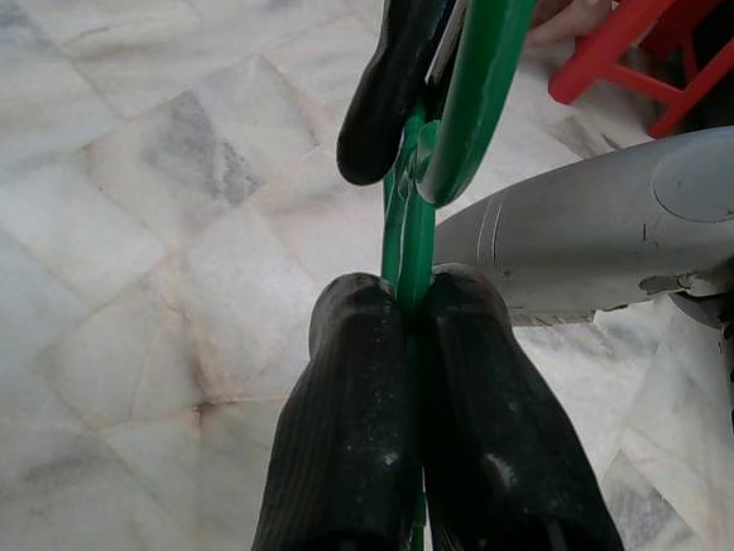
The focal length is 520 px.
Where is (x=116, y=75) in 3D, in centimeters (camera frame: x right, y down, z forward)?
(-46.1, -37.0, 93.0)

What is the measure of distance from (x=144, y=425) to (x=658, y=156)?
0.718 meters

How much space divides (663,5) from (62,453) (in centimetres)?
134.4

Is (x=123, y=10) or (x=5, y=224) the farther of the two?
(x=123, y=10)

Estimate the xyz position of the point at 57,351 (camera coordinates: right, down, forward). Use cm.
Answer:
(-44.7, 11.0, 73.9)

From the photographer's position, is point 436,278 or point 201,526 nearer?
point 436,278

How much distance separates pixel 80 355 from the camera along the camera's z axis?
745 mm

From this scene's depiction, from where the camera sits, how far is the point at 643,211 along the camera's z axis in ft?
0.824

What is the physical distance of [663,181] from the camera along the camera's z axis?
0.817ft

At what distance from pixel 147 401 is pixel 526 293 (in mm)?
616

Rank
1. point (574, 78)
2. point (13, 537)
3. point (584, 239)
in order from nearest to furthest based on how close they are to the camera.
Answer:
point (584, 239), point (13, 537), point (574, 78)

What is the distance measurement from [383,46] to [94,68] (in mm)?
1009

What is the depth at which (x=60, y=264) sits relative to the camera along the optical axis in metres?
0.788

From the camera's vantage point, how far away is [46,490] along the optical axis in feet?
2.213

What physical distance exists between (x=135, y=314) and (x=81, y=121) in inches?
14.55

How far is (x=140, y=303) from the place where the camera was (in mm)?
793

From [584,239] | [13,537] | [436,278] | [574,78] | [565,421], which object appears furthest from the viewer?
[574,78]

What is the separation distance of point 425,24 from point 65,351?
0.794m

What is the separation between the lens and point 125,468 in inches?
27.78

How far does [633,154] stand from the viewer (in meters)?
0.266

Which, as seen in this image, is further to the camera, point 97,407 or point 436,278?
point 97,407

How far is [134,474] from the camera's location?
0.706 m

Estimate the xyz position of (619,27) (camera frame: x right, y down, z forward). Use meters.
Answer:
(0.549, -0.539, 1.092)
